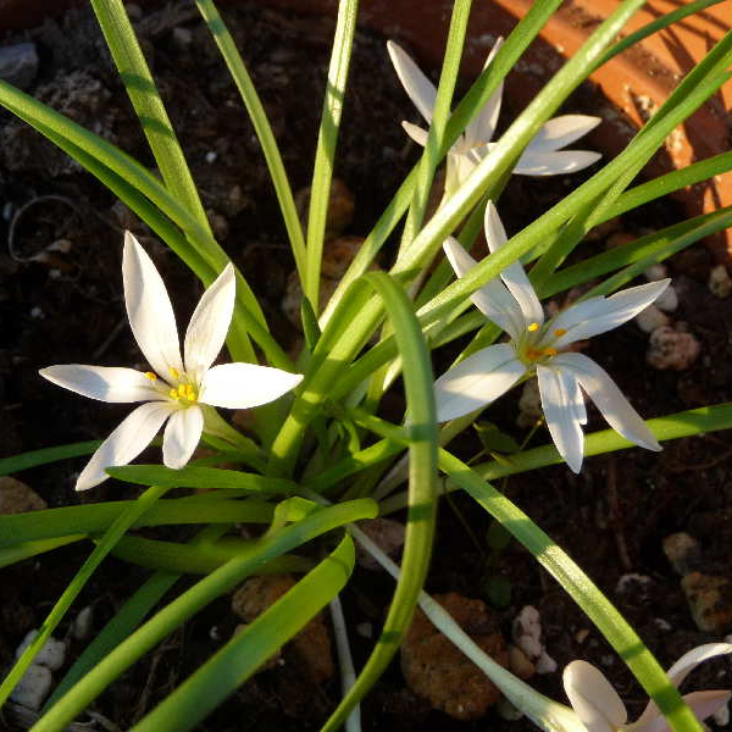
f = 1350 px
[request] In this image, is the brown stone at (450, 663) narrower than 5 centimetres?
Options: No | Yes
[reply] Yes
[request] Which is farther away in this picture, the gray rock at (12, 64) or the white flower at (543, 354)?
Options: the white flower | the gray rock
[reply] the gray rock
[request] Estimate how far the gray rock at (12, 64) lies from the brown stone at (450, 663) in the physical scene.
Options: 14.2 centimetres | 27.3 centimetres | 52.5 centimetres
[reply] 14.2 centimetres
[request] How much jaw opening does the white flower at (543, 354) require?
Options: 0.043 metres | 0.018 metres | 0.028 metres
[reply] 0.043 metres
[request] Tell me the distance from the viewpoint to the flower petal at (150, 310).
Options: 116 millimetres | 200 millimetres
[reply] 200 millimetres
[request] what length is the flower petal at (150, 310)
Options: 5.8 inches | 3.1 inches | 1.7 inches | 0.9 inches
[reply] 0.9 inches
